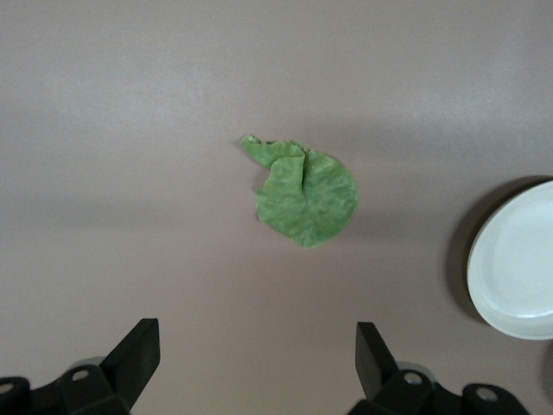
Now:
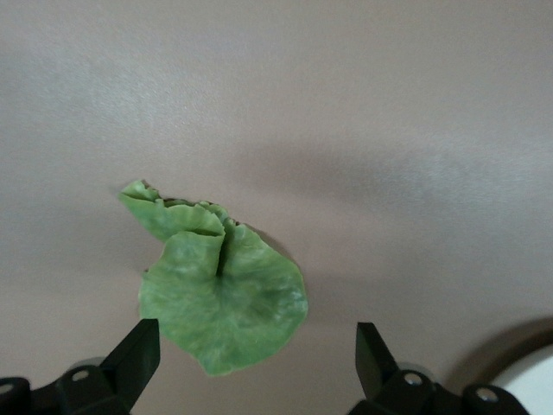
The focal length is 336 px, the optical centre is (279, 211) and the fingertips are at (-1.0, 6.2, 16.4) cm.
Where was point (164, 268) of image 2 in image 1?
[273, 181]
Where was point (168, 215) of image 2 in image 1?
[270, 150]
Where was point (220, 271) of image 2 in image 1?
[303, 180]
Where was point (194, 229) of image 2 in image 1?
[287, 155]
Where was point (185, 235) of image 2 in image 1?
[282, 160]
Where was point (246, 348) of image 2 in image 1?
[325, 227]
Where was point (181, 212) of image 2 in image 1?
[278, 146]
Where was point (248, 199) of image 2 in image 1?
[313, 134]
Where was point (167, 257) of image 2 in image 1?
[273, 175]
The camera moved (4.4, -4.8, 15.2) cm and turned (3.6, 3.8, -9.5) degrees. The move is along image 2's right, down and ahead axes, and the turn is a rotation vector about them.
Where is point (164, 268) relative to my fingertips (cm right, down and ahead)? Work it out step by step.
In image 1: (273, 181)
Lens distortion: small
Without the rotation = (273, 181) rotated by (-3.6, -3.8, 9.5) degrees = (254, 200)
Shift in x = 254 - 164 = 90 px
Pixels from centre = 254 - 279 = -25 px
Depth = (focal length · move right - pixels from centre · move ahead) / shift = (336 · 4.4 - (-25) · 15.2) / 90 = (1478.4 - (-380)) / 90 = 1858.4 / 90 = 20.6 cm
Right of the camera = (x - centre x) · depth / focal length = (164 - 279) · 20.6 / 336 = -7.1 cm
Down from the camera = (y - centre y) · depth / focal length = (268 - 211) · 20.6 / 336 = 3.5 cm
Offset = (right, down, depth) - fingertips = (-7.1, 3.5, 20.6) - (-1.0, 6.2, 16.4) = (-6.1, -2.7, 4.2) cm
Between the fingers? no
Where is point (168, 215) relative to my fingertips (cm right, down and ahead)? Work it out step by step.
In image 1: (270, 150)
Lens distortion: small
Without the rotation = (270, 150) rotated by (-3.6, -3.8, 9.5) degrees = (256, 169)
Shift in x = 256 - 168 = 88 px
Pixels from centre = 256 - 279 = -23 px
Depth = (focal length · move right - pixels from centre · move ahead) / shift = (336 · 4.4 - (-23) · 15.2) / 88 = (1478.4 - (-349.6)) / 88 = 1828 / 88 = 20.8 cm
Right of the camera = (x - centre x) · depth / focal length = (168 - 279) · 20.8 / 336 = -6.9 cm
Down from the camera = (y - centre y) · depth / focal length = (215 - 211) · 20.8 / 336 = 0.2 cm
Offset = (right, down, depth) - fingertips = (-6.9, 0.2, 20.8) - (-1.0, 6.2, 16.4) = (-5.9, -6.0, 4.4) cm
Between the fingers? no
